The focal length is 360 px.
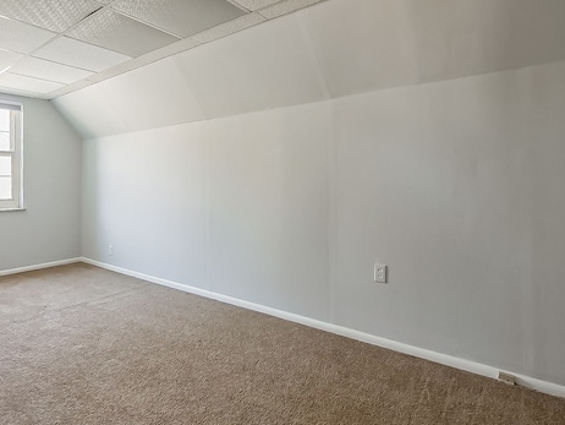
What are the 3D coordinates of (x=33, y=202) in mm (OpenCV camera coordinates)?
(-3388, -134, 4520)

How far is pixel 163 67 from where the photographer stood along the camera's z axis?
3283 mm

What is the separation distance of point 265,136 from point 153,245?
2045 mm

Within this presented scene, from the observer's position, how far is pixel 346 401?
204 cm

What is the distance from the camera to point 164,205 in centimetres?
410

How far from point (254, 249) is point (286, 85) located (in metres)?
1.50

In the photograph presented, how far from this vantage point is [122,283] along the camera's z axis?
13.5 feet

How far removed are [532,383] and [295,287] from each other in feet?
5.49

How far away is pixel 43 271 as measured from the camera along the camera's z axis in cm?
452

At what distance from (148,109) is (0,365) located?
2786 millimetres

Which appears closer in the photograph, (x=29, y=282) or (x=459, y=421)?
(x=459, y=421)

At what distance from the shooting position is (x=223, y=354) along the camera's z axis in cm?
251

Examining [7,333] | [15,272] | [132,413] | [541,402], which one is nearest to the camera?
[132,413]

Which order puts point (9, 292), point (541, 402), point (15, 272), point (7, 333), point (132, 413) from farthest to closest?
1. point (15, 272)
2. point (9, 292)
3. point (7, 333)
4. point (541, 402)
5. point (132, 413)

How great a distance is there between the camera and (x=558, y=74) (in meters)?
2.19

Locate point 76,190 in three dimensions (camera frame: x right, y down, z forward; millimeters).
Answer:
(-3101, -331, 5058)

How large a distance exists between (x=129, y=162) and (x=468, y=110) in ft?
12.4

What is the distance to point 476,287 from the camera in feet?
8.03

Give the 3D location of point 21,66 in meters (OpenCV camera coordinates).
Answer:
(-2.55, -1.42, 3.24)

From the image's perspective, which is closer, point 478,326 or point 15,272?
point 478,326

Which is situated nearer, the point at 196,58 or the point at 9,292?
the point at 196,58

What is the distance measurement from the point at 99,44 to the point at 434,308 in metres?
3.27

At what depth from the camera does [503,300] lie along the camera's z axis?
237 cm
